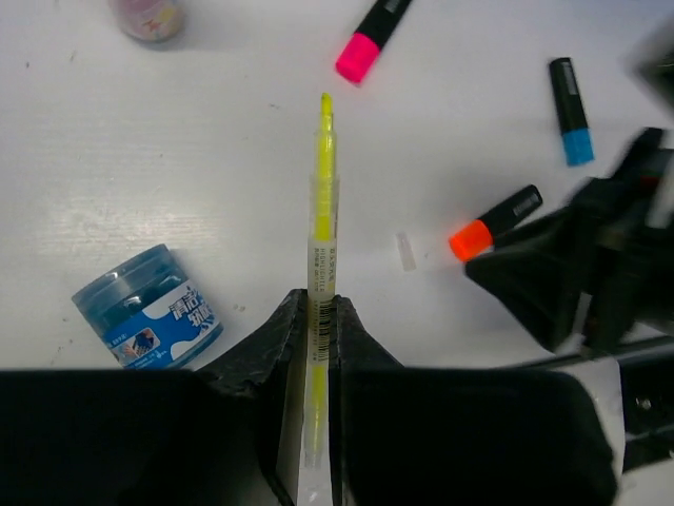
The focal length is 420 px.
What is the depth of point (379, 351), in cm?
9.2
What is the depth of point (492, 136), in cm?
38.6
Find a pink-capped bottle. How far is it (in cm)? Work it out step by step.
Pixel: (149, 20)
Opposite edges: (118, 21), (182, 21)
Size in pixels = 182 - 118 = 64 px
Real size ≈ 4.2 cm
Depth = focal length * real size / size in pixels = 420 * 4.2 / 64 = 27.6 cm
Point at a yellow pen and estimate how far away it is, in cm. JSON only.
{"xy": [323, 178], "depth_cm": 12.9}
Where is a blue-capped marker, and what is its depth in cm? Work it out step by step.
Pixel: (576, 139)
Opposite edges: (560, 58), (581, 163)
Size in pixels = sqrt((581 - 560)^2 + (163 - 58)^2) = 107 px
Real size ≈ 10.4 cm
Depth = focal length * real size / size in pixels = 420 * 10.4 / 107 = 40.8 cm
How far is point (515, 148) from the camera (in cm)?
39.3
